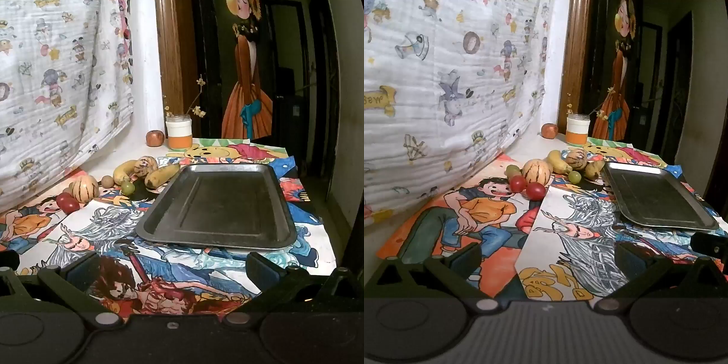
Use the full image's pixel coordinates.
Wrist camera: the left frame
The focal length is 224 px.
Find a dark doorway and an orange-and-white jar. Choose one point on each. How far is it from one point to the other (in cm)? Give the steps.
Dark doorway: at (305, 83), depth: about 190.1 cm
Orange-and-white jar: at (179, 132), depth: about 68.2 cm
Difference across the image: about 179.5 cm
Depth difference = 190.1 - 68.2 = 121.9 cm
Straight-line distance = sqrt(difference across the image^2 + depth difference^2) = sqrt(179.5^2 + 121.9^2) = 217.0 cm
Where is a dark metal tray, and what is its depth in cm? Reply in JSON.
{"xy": [218, 203], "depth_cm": 35.7}
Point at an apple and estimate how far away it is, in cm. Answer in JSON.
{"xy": [155, 138], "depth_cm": 75.3}
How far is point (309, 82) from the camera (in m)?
1.862
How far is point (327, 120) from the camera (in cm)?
187.4
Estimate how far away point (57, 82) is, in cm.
37.6
